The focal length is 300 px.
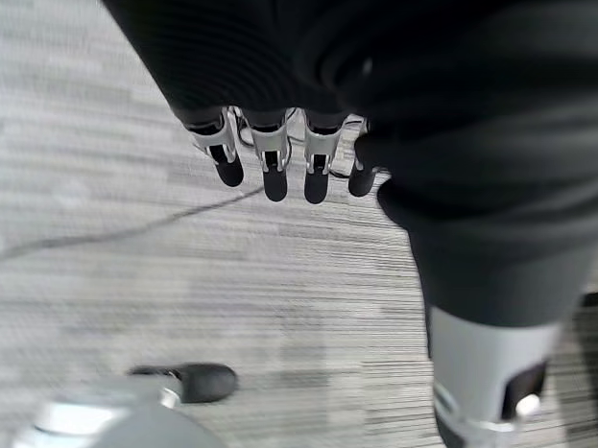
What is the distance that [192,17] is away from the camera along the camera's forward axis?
62mm

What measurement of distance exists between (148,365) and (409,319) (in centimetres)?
54.2

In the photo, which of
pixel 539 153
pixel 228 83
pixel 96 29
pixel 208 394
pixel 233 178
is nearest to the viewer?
pixel 539 153

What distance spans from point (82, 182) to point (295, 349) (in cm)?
53.4

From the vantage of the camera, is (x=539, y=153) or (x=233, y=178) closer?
(x=539, y=153)

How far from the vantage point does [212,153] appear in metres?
0.153

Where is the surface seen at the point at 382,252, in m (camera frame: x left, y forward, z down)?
(-0.202, 0.721, 0.071)

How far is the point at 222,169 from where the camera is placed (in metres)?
0.170

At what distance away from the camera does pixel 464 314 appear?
0.211ft

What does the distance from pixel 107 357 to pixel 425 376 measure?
629 millimetres

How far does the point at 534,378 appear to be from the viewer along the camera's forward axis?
0.223 ft

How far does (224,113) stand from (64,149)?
0.680 metres

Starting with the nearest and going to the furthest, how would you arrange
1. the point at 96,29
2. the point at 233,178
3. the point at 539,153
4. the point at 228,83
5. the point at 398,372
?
the point at 539,153 → the point at 228,83 → the point at 233,178 → the point at 398,372 → the point at 96,29

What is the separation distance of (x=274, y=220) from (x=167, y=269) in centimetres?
23.8

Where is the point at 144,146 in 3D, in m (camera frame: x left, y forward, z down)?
(0.334, 0.667, -0.167)

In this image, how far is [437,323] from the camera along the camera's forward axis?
7.1 centimetres

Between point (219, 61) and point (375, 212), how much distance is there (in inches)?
28.26

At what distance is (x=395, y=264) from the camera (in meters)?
0.720

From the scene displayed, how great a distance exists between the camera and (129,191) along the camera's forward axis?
2.030ft

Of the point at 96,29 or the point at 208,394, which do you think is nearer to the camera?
the point at 208,394

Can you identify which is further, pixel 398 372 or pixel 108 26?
pixel 108 26

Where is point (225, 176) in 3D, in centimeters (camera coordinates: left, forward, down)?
(4.4, 18.0, -2.7)

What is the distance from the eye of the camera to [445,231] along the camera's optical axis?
57 mm
